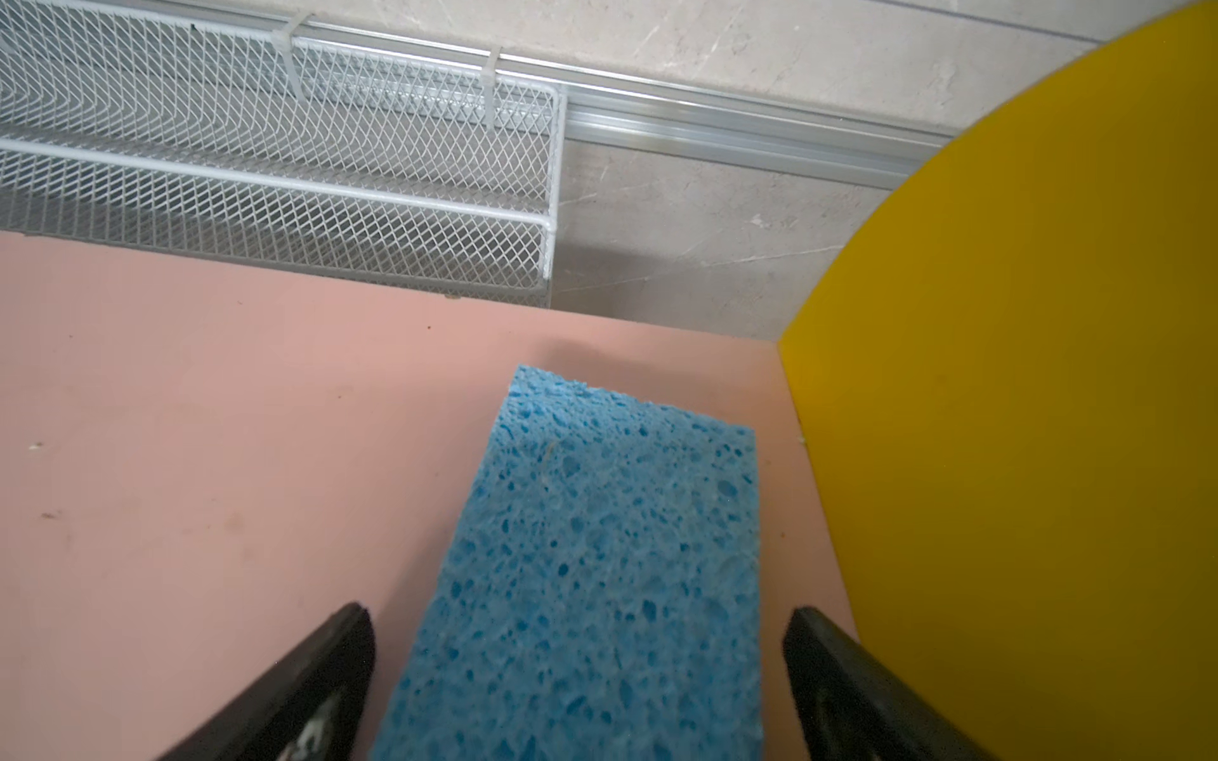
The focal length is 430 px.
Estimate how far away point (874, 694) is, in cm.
7.1
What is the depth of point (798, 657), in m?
0.09
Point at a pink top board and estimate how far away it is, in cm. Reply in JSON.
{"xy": [247, 418], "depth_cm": 12.4}
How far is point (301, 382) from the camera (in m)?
0.13
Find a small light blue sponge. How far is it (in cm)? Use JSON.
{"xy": [585, 651], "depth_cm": 9.2}
